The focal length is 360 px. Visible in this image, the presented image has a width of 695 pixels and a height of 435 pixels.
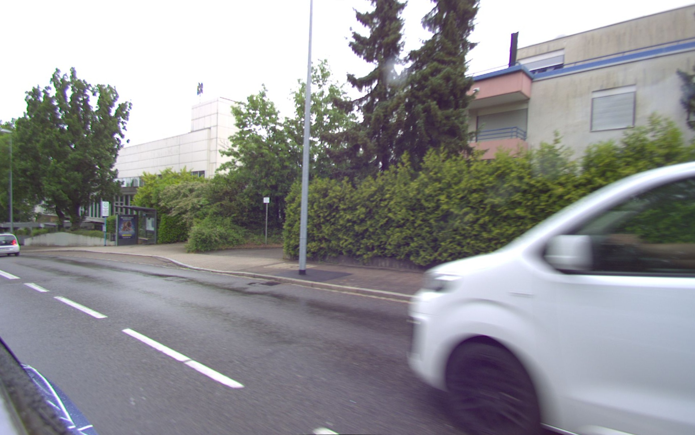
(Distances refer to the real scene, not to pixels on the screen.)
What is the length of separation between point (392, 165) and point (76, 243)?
33752mm

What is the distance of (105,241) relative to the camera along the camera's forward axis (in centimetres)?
2939

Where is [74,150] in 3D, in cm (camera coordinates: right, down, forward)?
(-2624, -628, 3537)

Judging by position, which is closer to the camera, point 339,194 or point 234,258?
point 339,194

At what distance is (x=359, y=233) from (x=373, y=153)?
107 inches

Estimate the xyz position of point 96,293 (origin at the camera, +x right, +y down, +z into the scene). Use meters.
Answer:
(-5.69, 1.73, 8.37)

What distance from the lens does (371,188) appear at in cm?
1168

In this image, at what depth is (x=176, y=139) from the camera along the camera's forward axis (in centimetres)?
4290

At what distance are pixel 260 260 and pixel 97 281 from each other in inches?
218

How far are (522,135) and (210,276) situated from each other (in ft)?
48.4

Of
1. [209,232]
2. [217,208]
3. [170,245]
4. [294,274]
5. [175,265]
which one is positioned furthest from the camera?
[170,245]

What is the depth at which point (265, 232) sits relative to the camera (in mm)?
22056

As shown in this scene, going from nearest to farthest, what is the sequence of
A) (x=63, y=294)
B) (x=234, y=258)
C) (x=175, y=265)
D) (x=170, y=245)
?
(x=63, y=294), (x=175, y=265), (x=234, y=258), (x=170, y=245)

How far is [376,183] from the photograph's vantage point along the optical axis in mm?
12571

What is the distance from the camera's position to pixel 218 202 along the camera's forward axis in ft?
70.7

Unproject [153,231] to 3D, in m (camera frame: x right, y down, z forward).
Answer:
(-13.94, 1.12, 26.72)

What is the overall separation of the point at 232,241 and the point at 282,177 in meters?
4.64

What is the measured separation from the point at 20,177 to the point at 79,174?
5713 millimetres

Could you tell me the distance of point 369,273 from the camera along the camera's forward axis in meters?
10.4

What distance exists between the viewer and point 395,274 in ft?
32.5

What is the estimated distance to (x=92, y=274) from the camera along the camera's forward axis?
11805 mm

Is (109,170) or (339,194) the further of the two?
(109,170)

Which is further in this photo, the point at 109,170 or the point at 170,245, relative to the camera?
the point at 109,170
